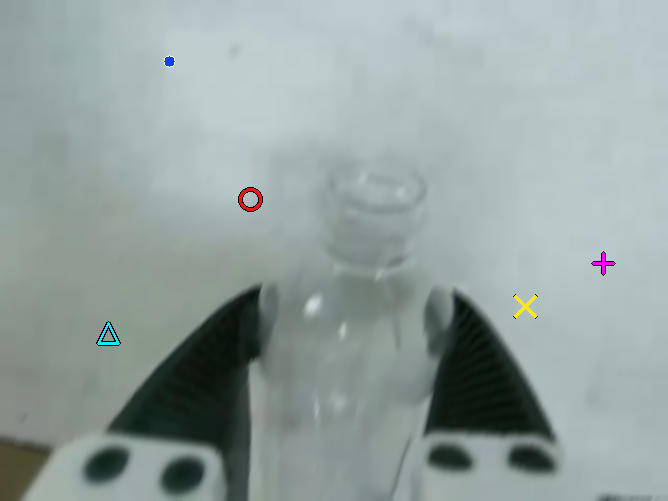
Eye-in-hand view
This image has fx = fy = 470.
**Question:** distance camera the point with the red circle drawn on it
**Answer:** Approximately 11.9 cm

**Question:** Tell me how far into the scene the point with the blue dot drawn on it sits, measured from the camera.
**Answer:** Approximately 9.9 cm

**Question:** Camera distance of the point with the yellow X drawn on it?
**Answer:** Approximately 14.5 cm

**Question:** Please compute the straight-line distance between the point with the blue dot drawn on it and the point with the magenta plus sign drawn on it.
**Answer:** Approximately 12.6 cm

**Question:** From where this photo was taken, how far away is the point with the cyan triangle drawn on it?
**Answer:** Approximately 14.3 cm

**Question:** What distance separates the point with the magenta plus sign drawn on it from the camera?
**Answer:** Approximately 13.7 cm

